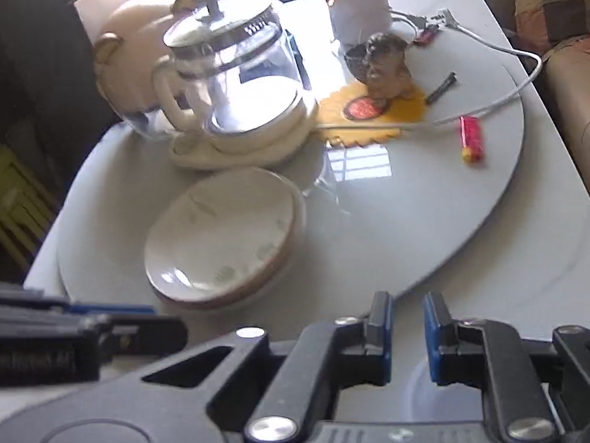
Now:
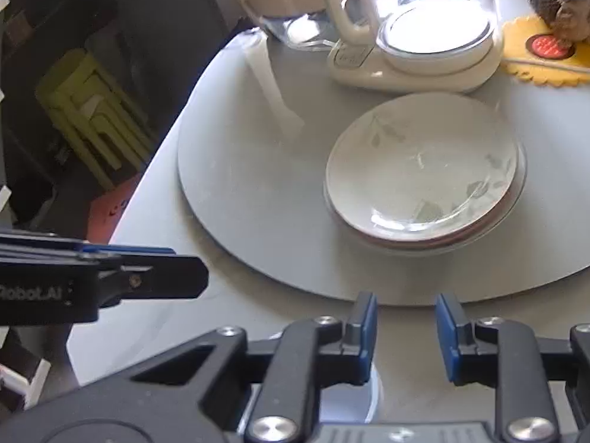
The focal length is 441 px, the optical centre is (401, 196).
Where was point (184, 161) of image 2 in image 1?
[63, 248]
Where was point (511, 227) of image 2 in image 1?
[302, 283]
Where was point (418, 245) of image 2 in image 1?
[206, 304]
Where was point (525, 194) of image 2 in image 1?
[314, 250]
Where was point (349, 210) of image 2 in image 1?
[161, 280]
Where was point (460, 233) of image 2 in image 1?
[238, 291]
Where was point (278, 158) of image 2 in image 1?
[129, 239]
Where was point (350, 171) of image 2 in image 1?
[167, 246]
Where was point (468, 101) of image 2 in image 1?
[265, 172]
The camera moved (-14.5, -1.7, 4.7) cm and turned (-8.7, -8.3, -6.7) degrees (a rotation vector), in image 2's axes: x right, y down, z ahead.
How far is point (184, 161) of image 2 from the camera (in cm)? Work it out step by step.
Match in image 1: (63, 248)
Lens distortion: too large to triangulate
Depth by eye ≈ 55.4 cm
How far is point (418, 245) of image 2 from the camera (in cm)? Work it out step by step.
Match in image 1: (206, 304)
Lens distortion: too large to triangulate
Depth by eye ≈ 35.5 cm
